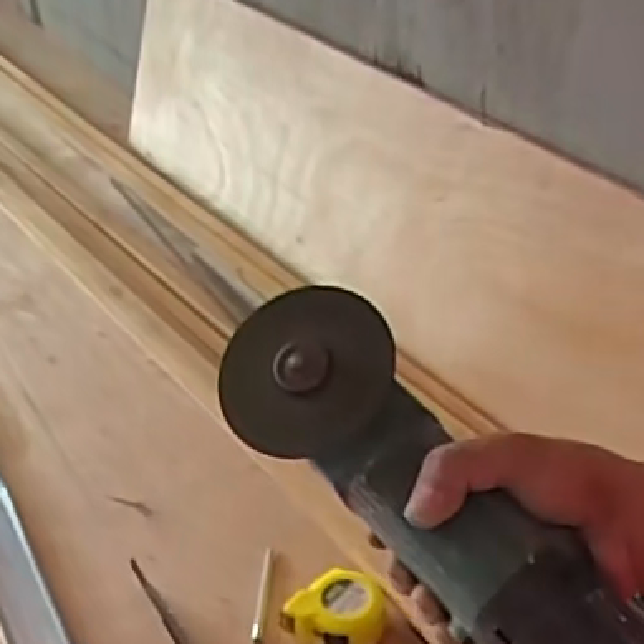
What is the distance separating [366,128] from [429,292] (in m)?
0.283

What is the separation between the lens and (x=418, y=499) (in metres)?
0.451

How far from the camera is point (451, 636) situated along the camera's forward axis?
45.7 centimetres

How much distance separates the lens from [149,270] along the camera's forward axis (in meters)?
1.416

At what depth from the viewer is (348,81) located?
1.285m

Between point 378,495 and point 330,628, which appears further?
point 330,628

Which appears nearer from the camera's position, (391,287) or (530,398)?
(530,398)

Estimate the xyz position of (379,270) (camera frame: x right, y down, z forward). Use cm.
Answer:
(6.9, -6.1, 115.1)

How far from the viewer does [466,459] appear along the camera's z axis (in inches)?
17.43

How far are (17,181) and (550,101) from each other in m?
1.079

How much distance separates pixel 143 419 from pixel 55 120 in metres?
1.127

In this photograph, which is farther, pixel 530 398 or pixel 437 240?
pixel 437 240

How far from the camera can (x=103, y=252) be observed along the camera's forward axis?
1456 millimetres

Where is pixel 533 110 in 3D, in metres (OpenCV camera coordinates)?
(0.208, -0.207, 0.956)

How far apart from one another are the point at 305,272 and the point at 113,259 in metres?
0.305

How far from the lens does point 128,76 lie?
93.99 inches

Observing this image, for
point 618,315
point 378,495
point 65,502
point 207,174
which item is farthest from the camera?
point 207,174

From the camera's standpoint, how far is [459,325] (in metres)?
1.044

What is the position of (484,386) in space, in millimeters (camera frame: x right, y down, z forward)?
(170, 68, 1004)

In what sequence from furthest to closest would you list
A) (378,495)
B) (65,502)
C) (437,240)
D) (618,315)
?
(437,240) > (65,502) > (618,315) > (378,495)

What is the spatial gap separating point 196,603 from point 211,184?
921mm

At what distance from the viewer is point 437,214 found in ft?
3.573

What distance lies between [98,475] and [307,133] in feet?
1.940
